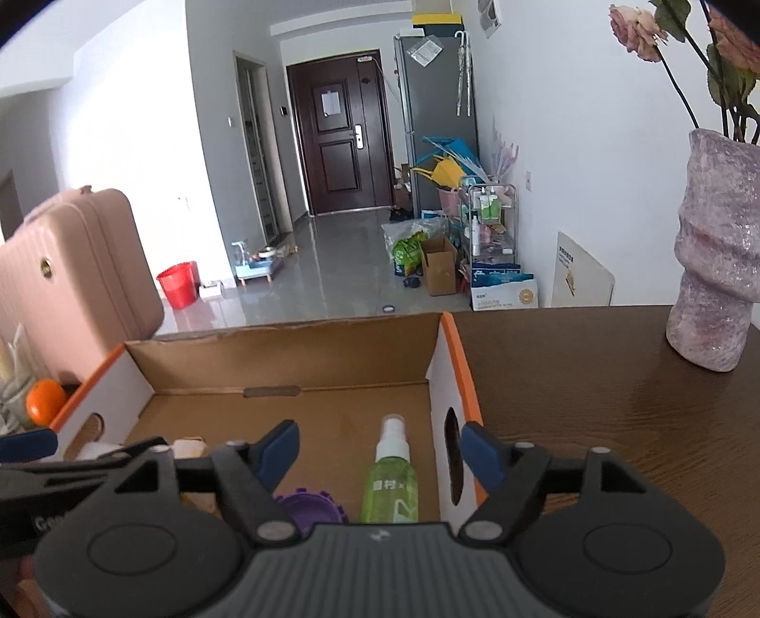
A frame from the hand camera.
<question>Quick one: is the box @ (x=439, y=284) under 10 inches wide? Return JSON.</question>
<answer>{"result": true}</answer>
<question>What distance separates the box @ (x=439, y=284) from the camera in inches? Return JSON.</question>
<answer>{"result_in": 83.7}</answer>
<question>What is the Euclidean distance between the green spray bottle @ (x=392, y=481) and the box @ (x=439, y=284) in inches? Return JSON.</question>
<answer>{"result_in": 79.1}</answer>
